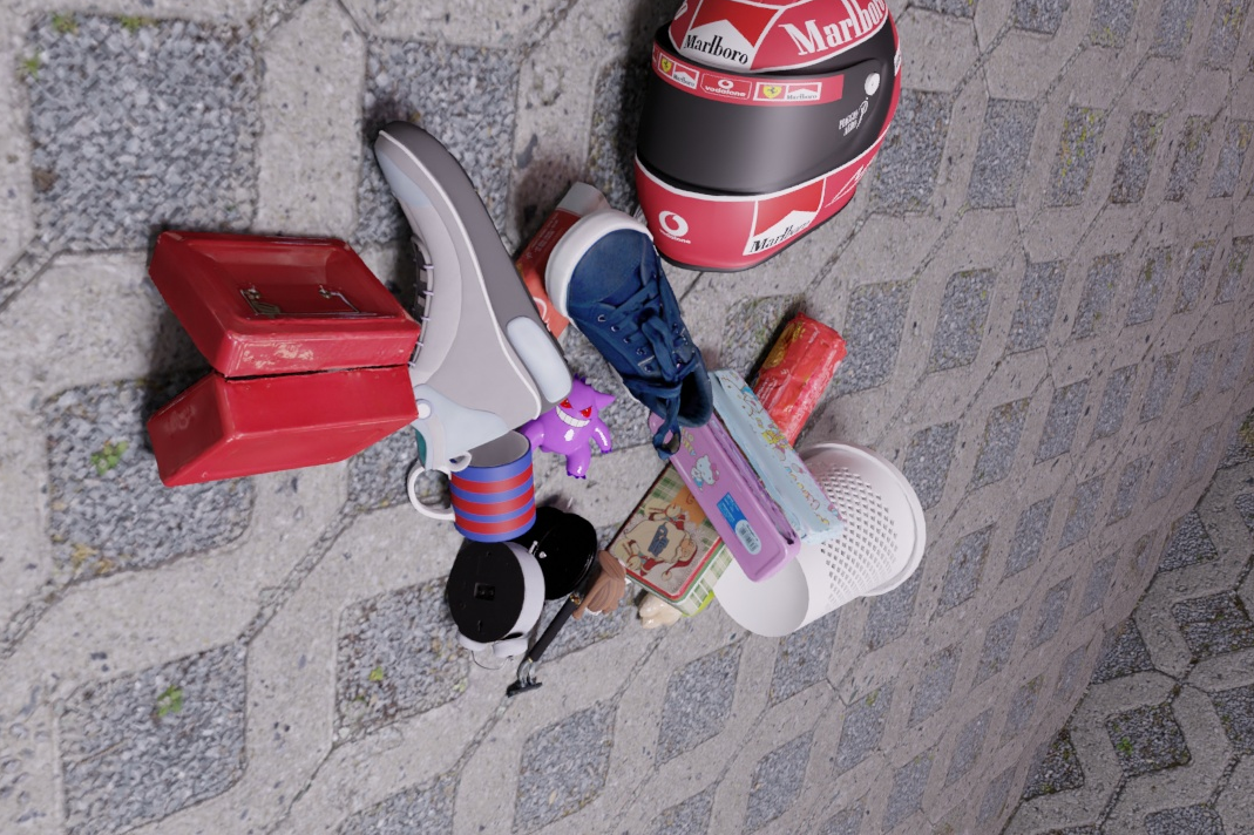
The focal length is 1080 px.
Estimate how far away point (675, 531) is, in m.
1.132
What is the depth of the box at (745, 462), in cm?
110.1
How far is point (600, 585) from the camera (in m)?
1.104
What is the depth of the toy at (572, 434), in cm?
101.0
